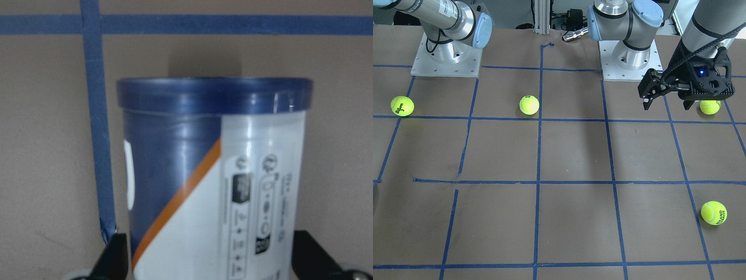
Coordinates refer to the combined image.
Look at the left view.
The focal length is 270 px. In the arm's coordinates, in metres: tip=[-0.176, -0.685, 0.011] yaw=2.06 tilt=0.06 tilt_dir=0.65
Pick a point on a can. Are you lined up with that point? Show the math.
Can: pixel (233, 174)
Spot straight below the gripper: (206, 229)
Gap right in the picture ≈ 0.004 m
Gap up in the picture ≈ 0.059 m
Picture right, in the arm's axes = (cos(yaw), sin(yaw)) = (cos(2.06), sin(2.06)) = (-0.470, 0.883)
Picture up, in the arm's axes = (-sin(yaw), cos(yaw)) = (-0.883, -0.470)
Move = gap right × picture right + gap up × picture up = 0.004 × (-0.470, 0.883) + 0.059 × (-0.883, -0.470) = (-0.054, -0.024) m
Target = tip + move = (-0.176, -0.685) + (-0.054, -0.024) = (-0.230, -0.709) m
Length of the move = √((-0.054)² + (-0.024)²) = 0.059 m
Lined up (within 0.02 m)? 0.059 ≥ 0.02, so no
